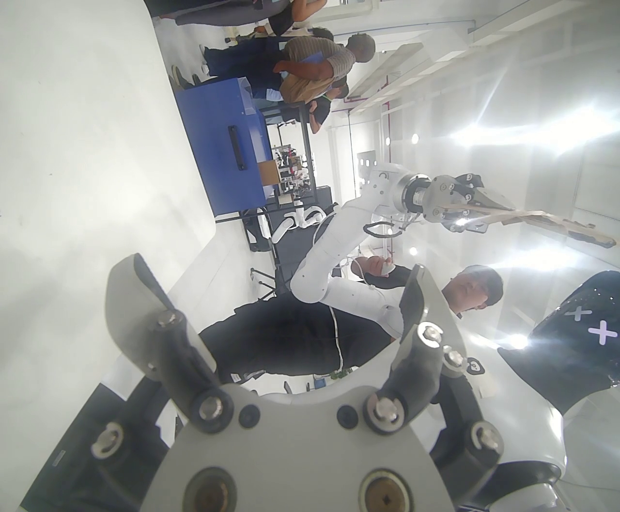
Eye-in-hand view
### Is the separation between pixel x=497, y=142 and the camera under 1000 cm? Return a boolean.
true

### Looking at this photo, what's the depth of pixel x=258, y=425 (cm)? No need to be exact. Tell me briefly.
I'd say 5 cm.

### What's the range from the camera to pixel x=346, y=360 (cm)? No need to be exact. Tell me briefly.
Approximately 98 cm.

